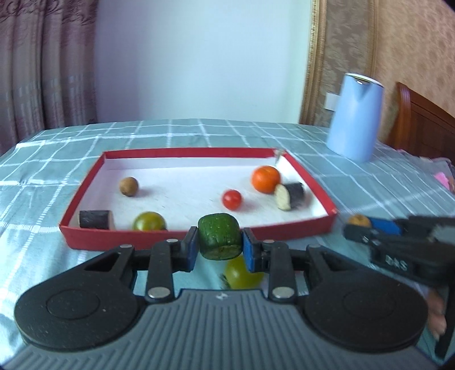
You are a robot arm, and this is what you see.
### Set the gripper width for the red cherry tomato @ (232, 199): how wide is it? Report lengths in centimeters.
2.6

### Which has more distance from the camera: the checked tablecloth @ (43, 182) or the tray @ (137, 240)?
checked tablecloth

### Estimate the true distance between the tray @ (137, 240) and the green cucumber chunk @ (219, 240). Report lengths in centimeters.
9.5

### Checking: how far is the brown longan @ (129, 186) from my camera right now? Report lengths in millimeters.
260

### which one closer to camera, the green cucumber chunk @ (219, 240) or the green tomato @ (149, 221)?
green cucumber chunk

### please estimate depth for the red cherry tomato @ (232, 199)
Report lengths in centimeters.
26.0

